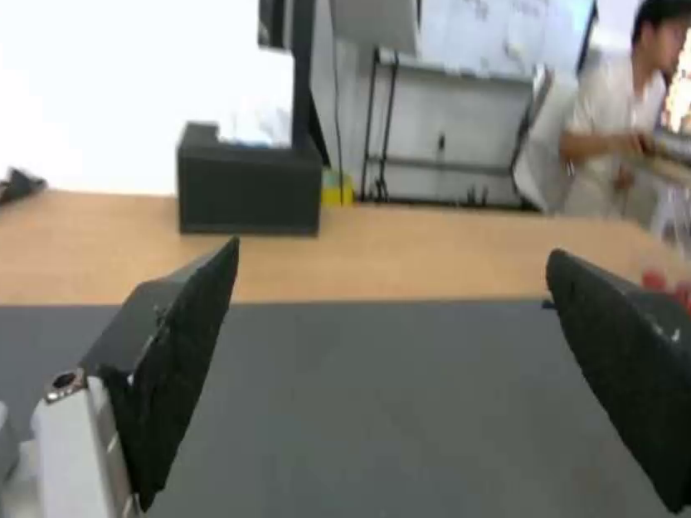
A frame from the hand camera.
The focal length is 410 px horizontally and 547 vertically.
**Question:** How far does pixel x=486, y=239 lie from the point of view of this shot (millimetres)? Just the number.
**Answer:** 731

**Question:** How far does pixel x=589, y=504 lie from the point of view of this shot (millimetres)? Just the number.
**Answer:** 332

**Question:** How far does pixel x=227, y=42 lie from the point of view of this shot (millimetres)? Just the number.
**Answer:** 648

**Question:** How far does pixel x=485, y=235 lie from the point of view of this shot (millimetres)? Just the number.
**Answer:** 745

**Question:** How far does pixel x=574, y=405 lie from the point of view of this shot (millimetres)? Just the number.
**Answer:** 419

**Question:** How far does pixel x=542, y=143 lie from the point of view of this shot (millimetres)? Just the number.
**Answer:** 2171

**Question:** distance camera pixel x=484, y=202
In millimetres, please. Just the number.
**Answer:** 3433

